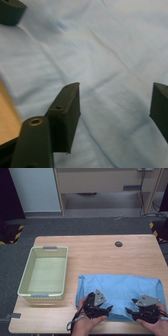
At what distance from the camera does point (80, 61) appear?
168mm.
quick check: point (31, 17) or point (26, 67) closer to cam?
Point (26, 67).
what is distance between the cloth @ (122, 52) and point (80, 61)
51mm.
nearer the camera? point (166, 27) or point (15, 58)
Point (15, 58).
